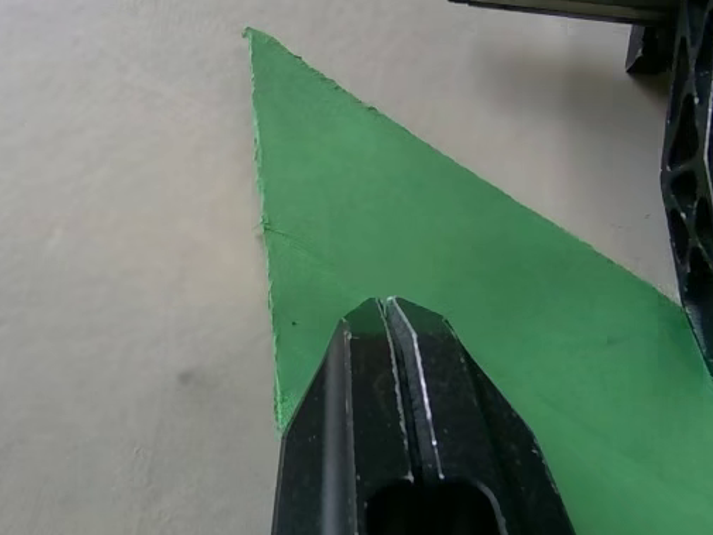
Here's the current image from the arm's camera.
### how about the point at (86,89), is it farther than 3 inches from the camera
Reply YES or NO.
YES

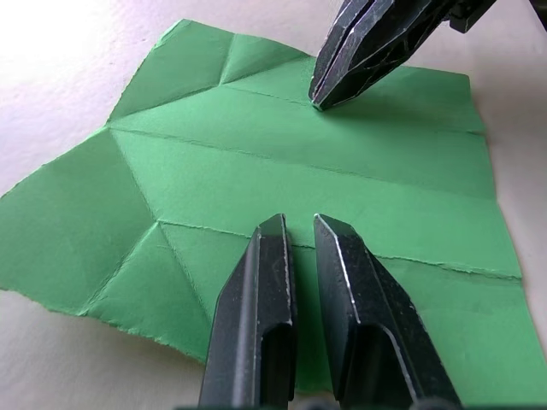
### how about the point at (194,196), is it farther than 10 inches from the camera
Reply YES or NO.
NO

